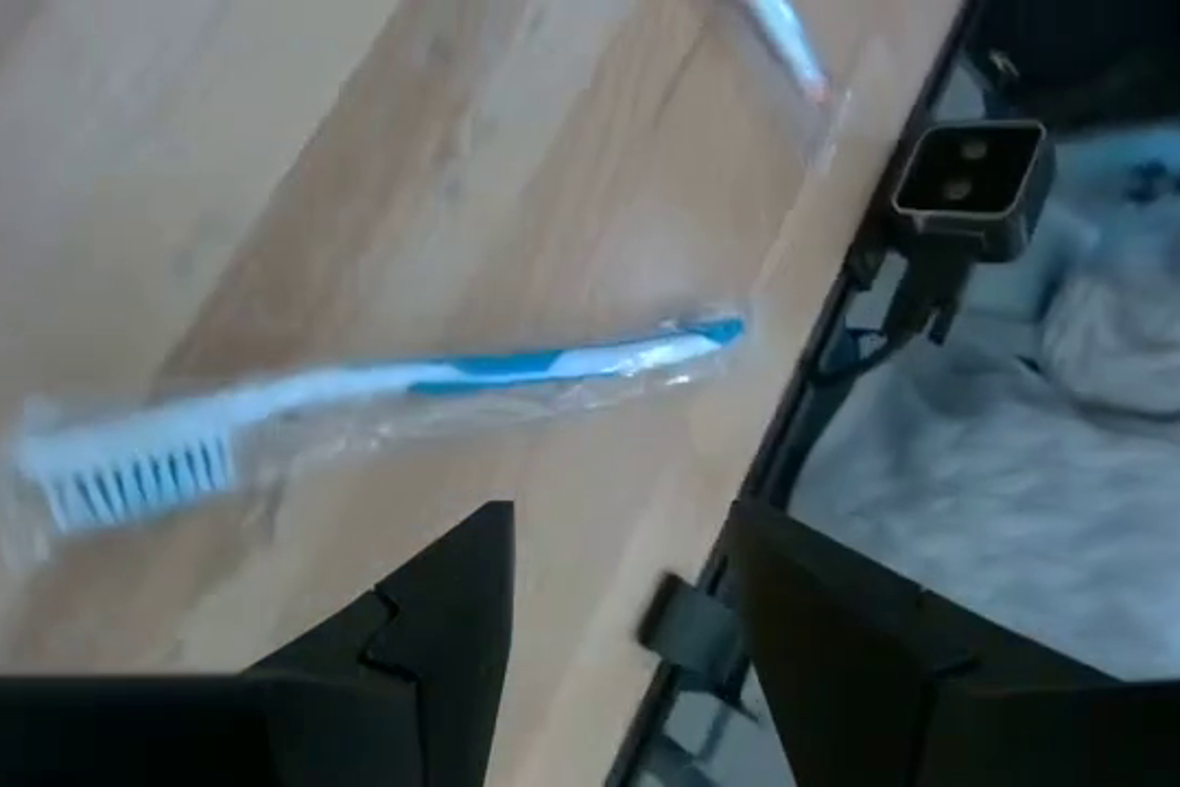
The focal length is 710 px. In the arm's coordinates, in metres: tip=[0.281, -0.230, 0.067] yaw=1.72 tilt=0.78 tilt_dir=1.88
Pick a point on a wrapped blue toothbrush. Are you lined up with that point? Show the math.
Wrapped blue toothbrush: pixel (376, 405)
Spot straight below the gripper: (384, 434)
Gap right in the image ≈ -0.001 m
Gap up in the image ≈ 0.006 m
Image right, in the arm's axes = (cos(yaw), sin(yaw)) = (cos(1.72), sin(1.72)) = (-0.149, 0.989)
Image up, in the arm's axes = (-sin(yaw), cos(yaw)) = (-0.989, -0.149)
Move = gap right * image right + gap up * image up = -0.001 * (-0.149, 0.989) + 0.006 * (-0.989, -0.149) = (-0.006, -0.002) m
New position = tip + move = (0.281, -0.230) + (-0.006, -0.002) = (0.275, -0.232) m
Distance to move = sqrt((-0.006)^2 + (-0.002)^2) = 0.006 m
Lined up (within 0.02 m)? 0.006 < 0.02, so yes
